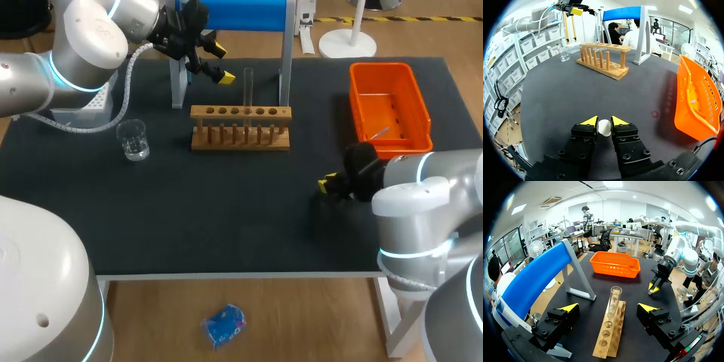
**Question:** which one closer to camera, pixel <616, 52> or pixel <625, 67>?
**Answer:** Pixel <625, 67>

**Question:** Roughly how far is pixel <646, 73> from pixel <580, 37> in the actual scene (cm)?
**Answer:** 266.5 centimeters

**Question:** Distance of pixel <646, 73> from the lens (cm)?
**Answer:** 24.8 centimeters

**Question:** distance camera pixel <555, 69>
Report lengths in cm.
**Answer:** 33.5 centimeters

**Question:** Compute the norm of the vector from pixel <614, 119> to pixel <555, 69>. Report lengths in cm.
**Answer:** 37.9 centimeters

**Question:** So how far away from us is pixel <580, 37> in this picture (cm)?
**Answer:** 214.1 centimeters

